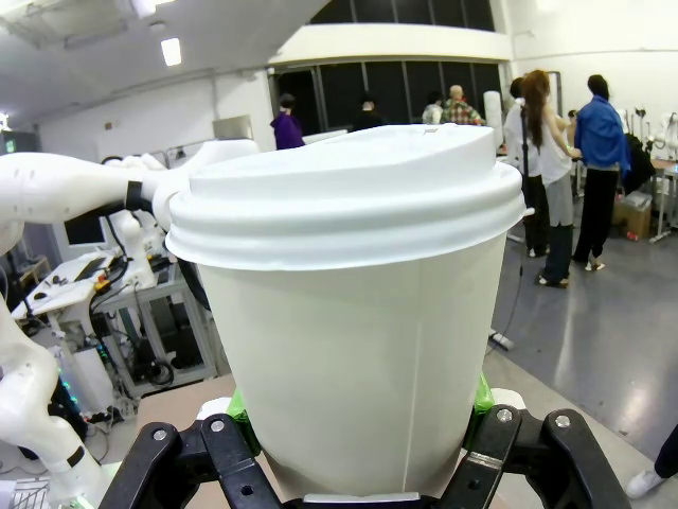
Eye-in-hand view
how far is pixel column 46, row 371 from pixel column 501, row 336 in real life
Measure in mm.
2198
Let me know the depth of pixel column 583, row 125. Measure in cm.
257.5
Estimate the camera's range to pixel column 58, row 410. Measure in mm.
1624
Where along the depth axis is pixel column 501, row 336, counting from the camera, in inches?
83.8
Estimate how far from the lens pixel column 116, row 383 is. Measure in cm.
209.8
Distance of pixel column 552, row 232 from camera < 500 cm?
Yes.
